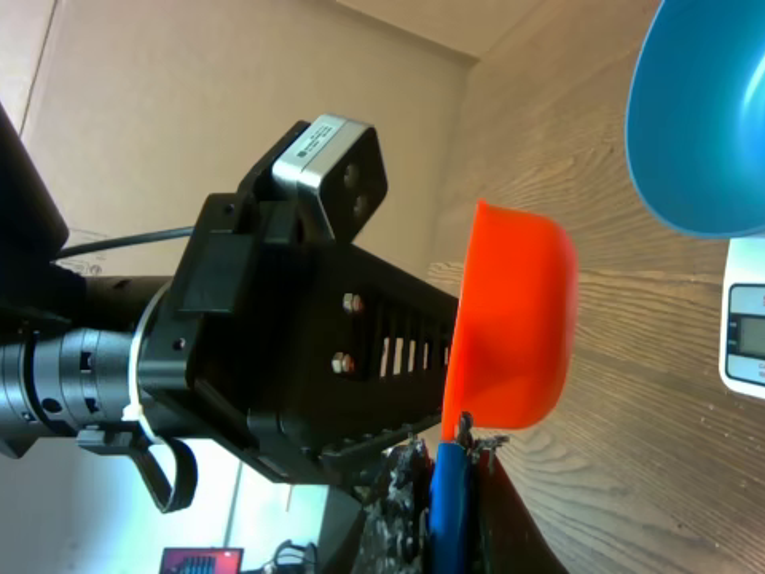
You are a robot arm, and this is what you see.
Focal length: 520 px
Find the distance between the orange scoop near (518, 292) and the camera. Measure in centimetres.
12.1
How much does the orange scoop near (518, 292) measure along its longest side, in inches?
2.1
